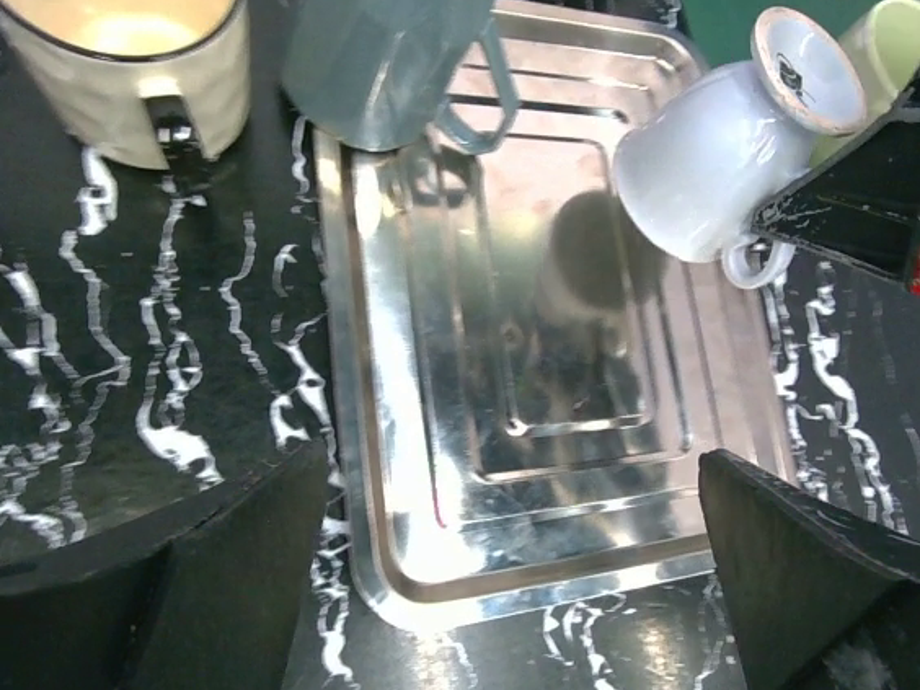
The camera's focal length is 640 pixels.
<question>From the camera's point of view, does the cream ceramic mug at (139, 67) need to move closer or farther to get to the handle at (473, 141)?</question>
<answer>farther</answer>
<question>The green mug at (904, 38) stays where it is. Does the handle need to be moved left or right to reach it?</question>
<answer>right</answer>
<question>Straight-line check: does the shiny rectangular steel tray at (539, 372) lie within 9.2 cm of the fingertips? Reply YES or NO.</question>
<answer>NO</answer>
